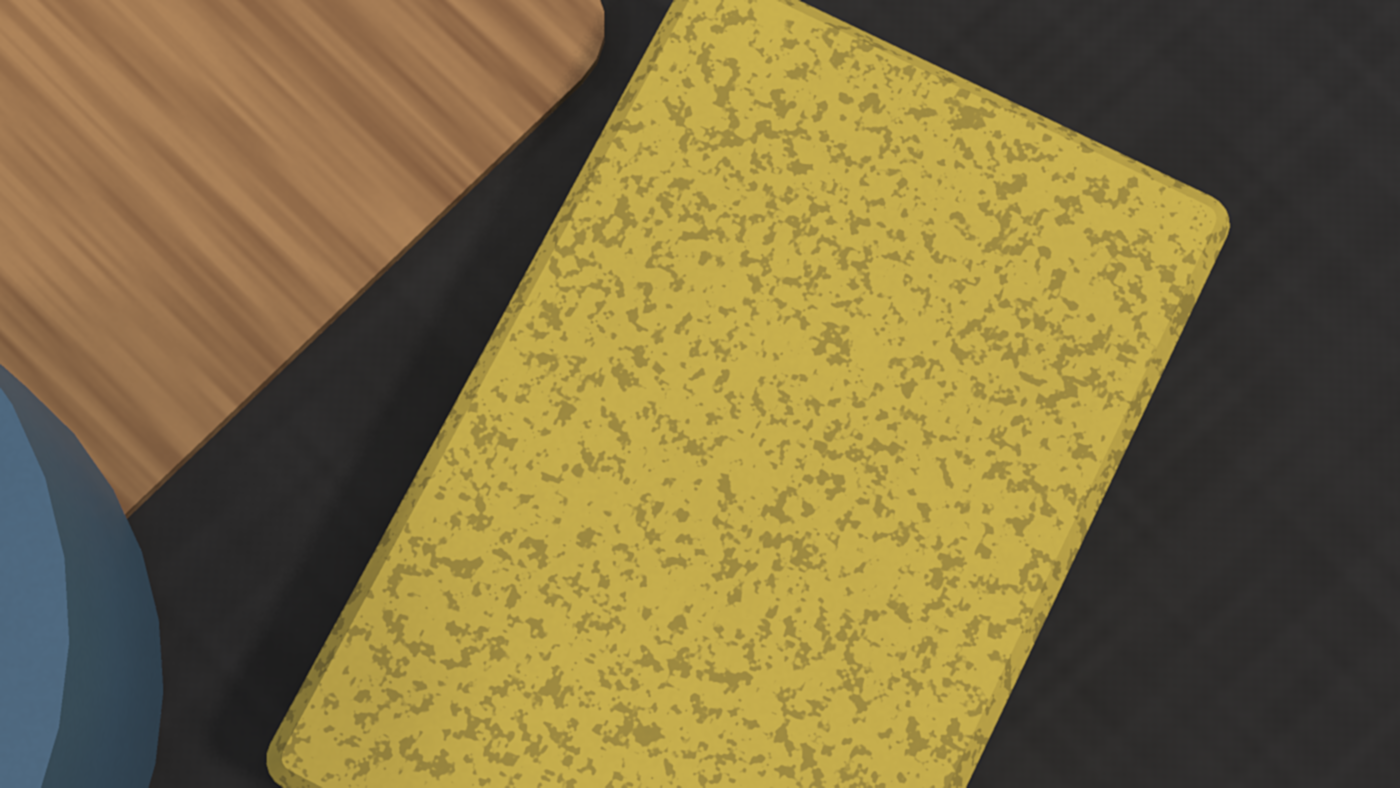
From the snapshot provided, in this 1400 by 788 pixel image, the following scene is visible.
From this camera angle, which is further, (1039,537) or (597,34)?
(597,34)

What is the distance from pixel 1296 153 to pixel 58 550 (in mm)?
167

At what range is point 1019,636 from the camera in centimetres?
27.6

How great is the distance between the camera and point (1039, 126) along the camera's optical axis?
290 millimetres

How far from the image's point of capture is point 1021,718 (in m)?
0.30

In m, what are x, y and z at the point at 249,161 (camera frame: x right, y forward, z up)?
(-0.059, 0.314, 0.030)

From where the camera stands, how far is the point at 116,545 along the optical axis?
0.29 meters

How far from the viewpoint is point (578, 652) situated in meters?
0.28

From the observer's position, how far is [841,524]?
27.8cm

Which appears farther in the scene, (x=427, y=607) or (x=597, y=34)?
(x=597, y=34)

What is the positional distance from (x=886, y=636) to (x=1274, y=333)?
74mm

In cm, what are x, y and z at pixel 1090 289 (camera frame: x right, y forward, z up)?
(4.6, 28.5, 1.2)

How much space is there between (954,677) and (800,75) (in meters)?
0.07

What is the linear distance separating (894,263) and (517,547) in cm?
5.6

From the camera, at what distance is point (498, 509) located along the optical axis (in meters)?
0.28

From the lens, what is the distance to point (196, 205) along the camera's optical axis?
1.026ft

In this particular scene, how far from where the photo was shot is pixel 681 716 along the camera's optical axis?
27.3cm

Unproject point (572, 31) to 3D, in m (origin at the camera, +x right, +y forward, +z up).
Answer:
(-0.017, 0.319, 0.048)
